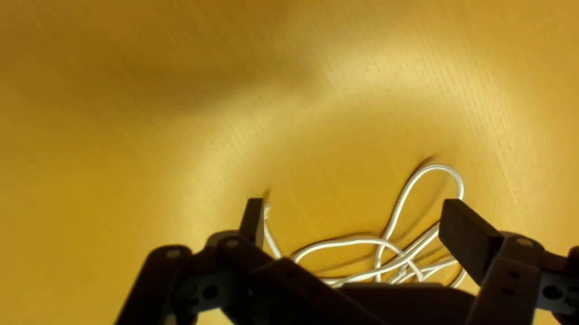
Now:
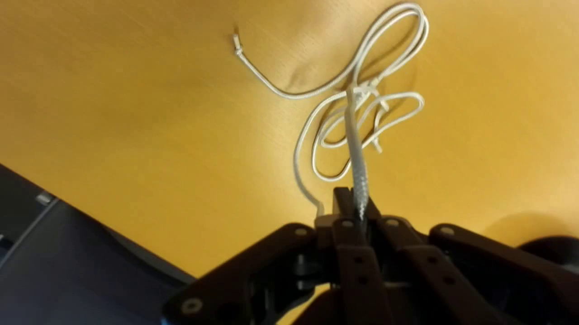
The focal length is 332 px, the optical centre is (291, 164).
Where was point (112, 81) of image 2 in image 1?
[63, 201]
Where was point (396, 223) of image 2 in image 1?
on the gripper
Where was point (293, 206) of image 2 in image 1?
out of view
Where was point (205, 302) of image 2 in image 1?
on the gripper
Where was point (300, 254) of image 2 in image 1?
on the gripper
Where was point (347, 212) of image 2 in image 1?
on the gripper
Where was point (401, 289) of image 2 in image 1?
on the gripper
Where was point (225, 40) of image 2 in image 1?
[246, 198]
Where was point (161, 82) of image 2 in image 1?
[138, 220]
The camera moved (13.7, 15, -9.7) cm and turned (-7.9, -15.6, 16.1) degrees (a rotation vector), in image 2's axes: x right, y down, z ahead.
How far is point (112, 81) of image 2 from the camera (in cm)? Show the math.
Match in image 1: (63, 201)
Lens distortion: small
Corrected for the turn = (63, 201) rotated by (7.9, 15.6, -16.1) degrees = (189, 195)
Disparity in y = 195 - 81 = 114 px
Pixels from centre = 195 - 164 = 31 px
Depth = (focal length * move down - pixels from centre * move ahead) / disparity = (332 * 15 - 31 * (-9.7)) / 114 = (4980 - (-300.7)) / 114 = 5280.7 / 114 = 46.3 cm
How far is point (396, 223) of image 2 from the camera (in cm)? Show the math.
Match in image 1: it moves with the camera, so can't triangulate
Depth ≈ 12.8 cm
